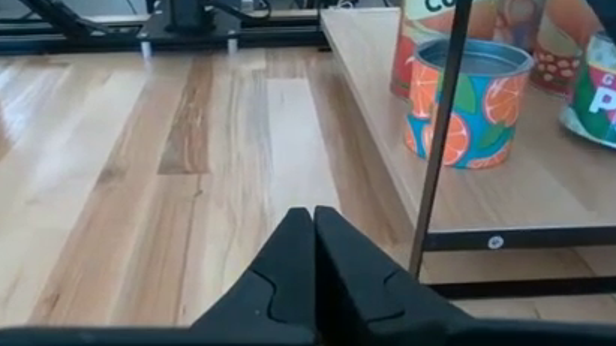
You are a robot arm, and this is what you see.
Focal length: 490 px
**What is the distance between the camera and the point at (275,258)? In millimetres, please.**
79 millimetres

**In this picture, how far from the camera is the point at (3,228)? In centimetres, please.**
31.0 centimetres

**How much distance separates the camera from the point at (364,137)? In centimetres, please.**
42.9 centimetres

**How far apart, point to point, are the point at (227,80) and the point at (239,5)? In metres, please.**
0.189 metres

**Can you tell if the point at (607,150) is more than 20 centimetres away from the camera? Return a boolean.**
True

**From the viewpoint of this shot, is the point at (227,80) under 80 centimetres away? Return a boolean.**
True

